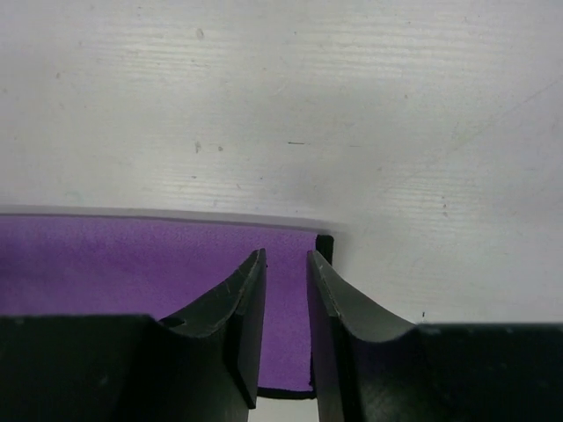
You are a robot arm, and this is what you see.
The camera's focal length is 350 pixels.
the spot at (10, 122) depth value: 24 centimetres
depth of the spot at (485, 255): 21 centimetres
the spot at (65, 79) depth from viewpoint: 22 centimetres
